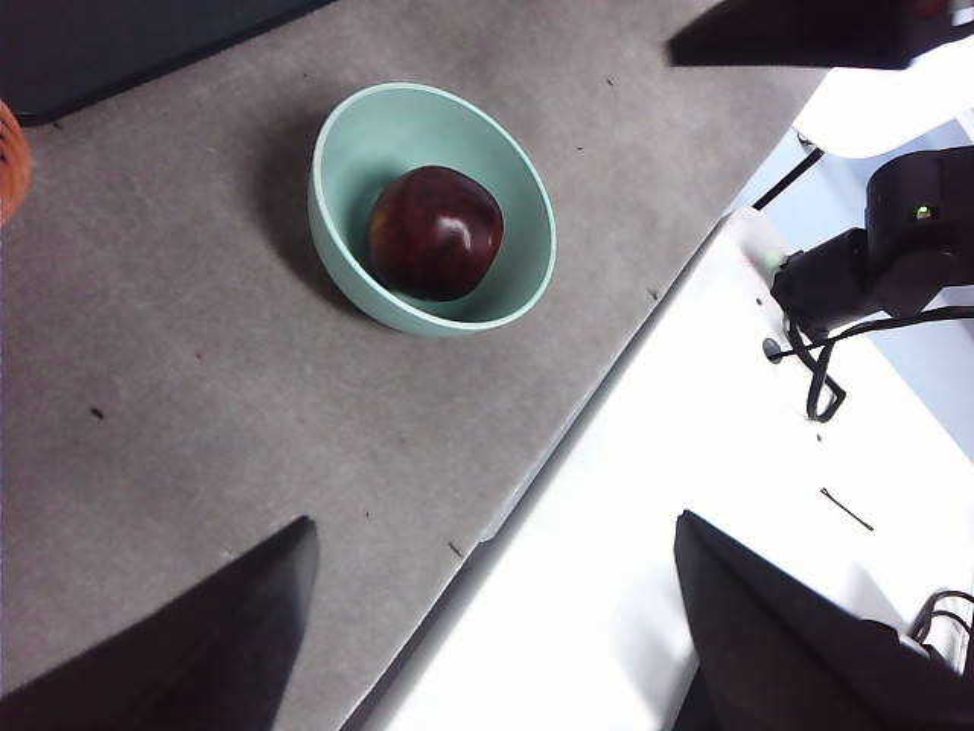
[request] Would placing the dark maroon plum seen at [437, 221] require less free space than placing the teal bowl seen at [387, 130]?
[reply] yes
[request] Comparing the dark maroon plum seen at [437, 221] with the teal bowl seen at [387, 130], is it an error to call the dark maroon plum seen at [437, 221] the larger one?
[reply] yes
